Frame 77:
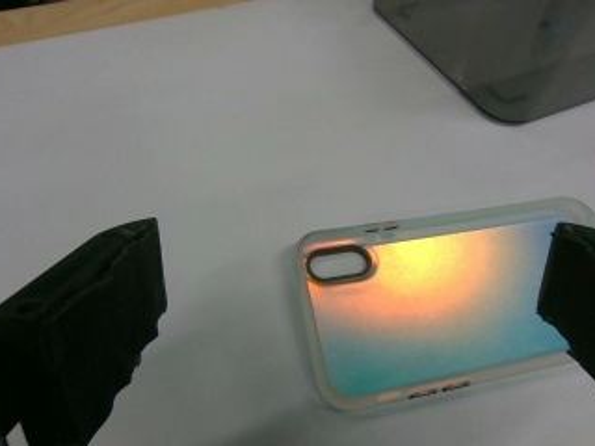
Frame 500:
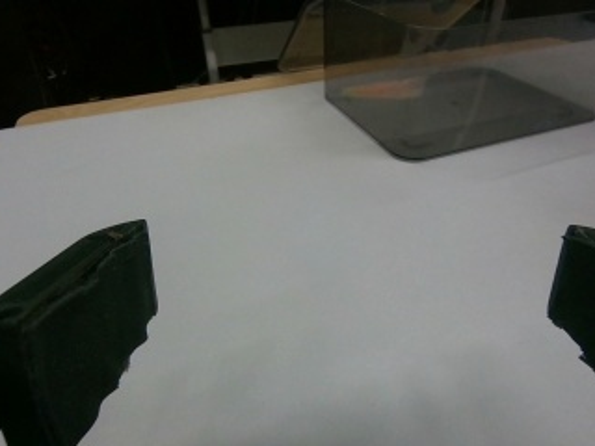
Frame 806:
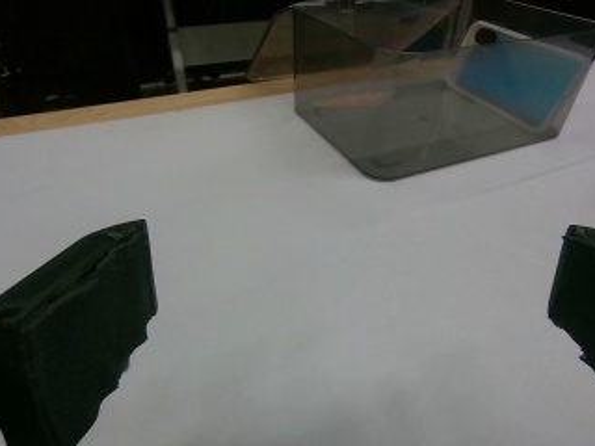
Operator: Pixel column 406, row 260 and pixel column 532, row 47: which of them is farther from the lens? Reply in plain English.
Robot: Pixel column 532, row 47 is further away.
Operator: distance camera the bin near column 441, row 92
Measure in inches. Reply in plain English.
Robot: Maybe 11.0 inches.
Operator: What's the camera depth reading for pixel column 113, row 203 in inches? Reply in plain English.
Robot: The depth is 11.4 inches.
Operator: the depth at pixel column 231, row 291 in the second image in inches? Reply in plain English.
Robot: The camera is 8.4 inches from pixel column 231, row 291 in the second image.
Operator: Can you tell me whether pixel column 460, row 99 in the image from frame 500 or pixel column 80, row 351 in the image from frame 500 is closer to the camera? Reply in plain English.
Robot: Pixel column 80, row 351 in the image from frame 500 is closer.
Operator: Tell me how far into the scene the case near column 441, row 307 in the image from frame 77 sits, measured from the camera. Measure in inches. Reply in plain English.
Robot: It's roughly 6.6 inches from the lens.
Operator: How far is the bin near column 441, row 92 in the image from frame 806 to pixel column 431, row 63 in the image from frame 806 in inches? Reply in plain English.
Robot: The distance is about 1.0 inches.
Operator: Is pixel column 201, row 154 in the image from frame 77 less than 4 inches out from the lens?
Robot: no
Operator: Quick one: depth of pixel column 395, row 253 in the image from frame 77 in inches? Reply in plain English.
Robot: Its depth is about 7.2 inches.
